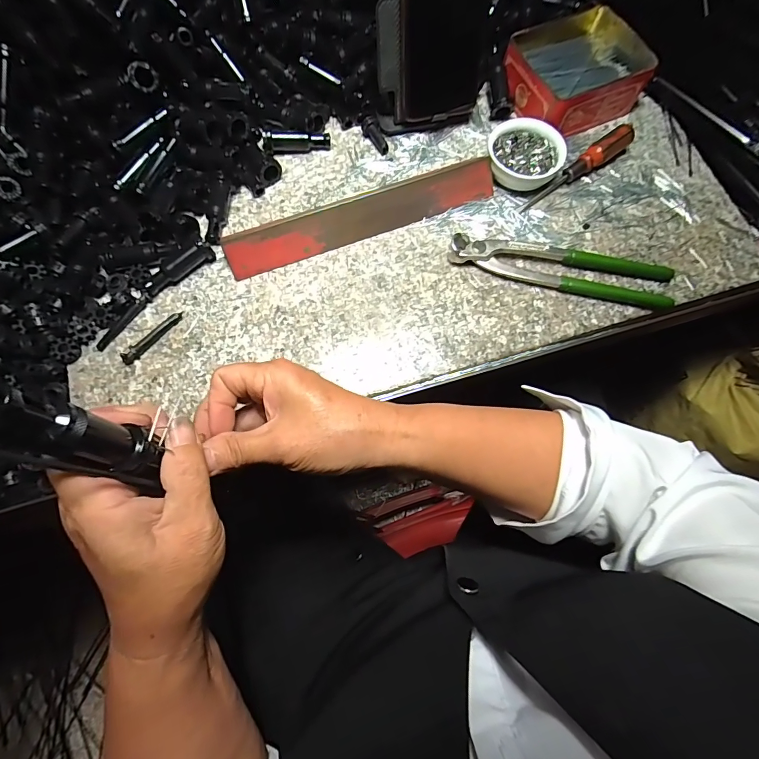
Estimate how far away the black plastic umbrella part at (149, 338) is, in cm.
34.5
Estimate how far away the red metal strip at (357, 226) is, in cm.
37.3
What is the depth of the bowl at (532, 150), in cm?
39.2
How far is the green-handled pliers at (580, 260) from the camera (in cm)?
36.3
